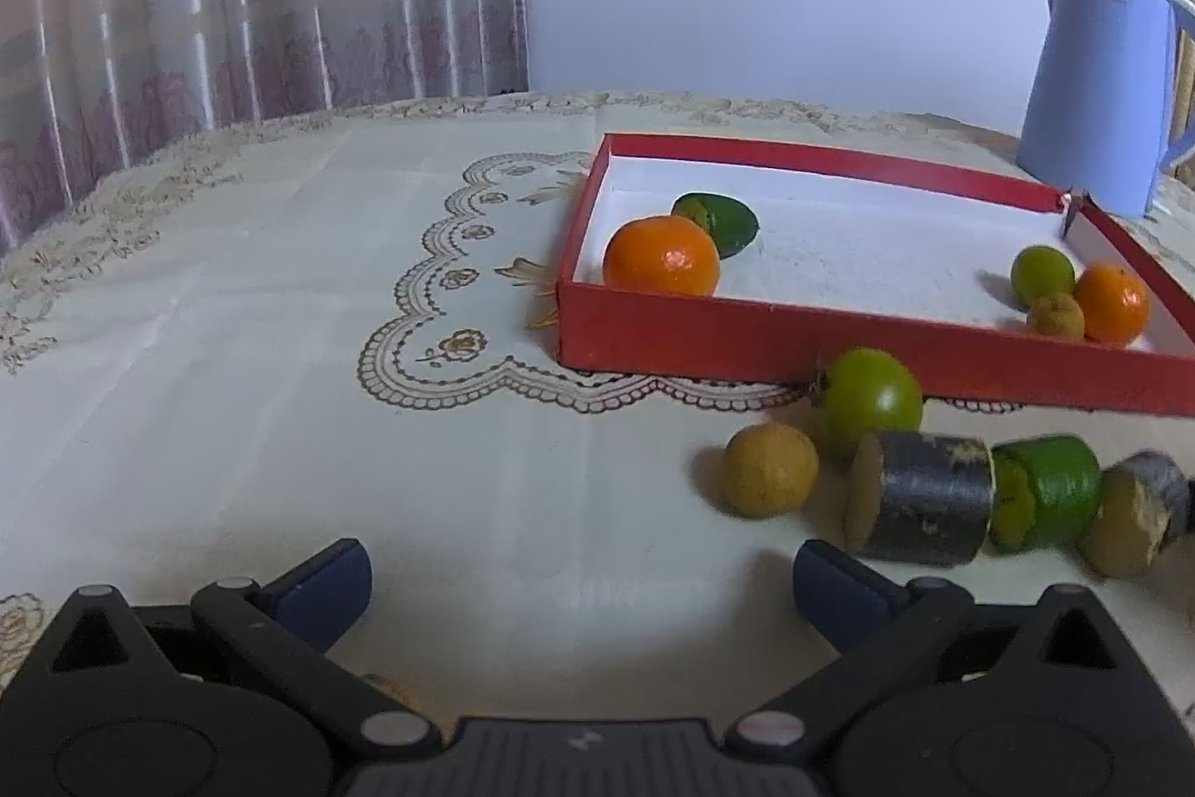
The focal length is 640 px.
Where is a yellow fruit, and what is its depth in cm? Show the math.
Pixel: (770, 470)
Opposite edges: (718, 470), (819, 470)
Size in pixels = 819 - 718 = 101 px
Physical size ≈ 2.7 cm
Depth = focal length × physical size / size in pixels = 640 × 2.7 / 101 = 17.1 cm
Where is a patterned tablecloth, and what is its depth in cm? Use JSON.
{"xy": [213, 359], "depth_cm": 23.1}
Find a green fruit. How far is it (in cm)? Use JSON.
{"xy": [871, 395], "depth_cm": 16.9}
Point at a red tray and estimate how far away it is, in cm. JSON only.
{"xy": [774, 341], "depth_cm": 20.1}
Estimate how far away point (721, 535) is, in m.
0.164
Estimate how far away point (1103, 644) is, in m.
0.063
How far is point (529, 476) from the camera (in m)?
0.183
